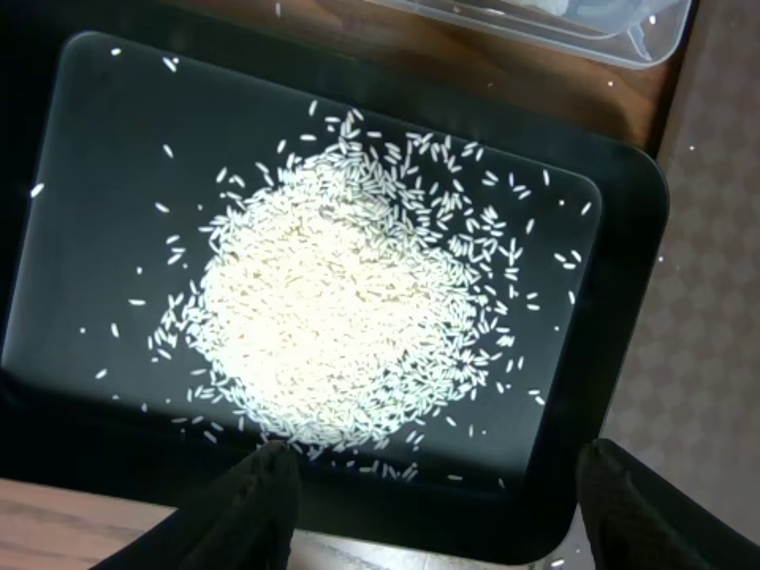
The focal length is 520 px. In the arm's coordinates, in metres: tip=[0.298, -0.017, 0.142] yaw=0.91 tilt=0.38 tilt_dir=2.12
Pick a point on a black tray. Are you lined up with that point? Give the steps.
Black tray: pixel (3, 436)
Spot straight below the gripper: (388, 326)
Offset right in the picture ≈ -0.161 m
Offset up in the picture ≈ -0.041 m
Picture right, in the arm's axes = (cos(yaw), sin(yaw)) = (cos(0.91), sin(0.91)) = (0.614, 0.790)
Picture up, in the arm's axes = (-sin(yaw), cos(yaw)) = (-0.790, 0.614)
Move = offset right × picture right + offset up × picture up = -0.161 × (0.614, 0.790) + (-0.041) × (-0.790, 0.614) = (-0.066, -0.152) m
New position = tip + move = (0.298, -0.017) + (-0.066, -0.152) = (0.232, -0.169) m
Distance to move = √((-0.066)² + (-0.152)²) = 0.166 m
Lined up (within 0.02 m)? 0.166 ≥ 0.02, so no
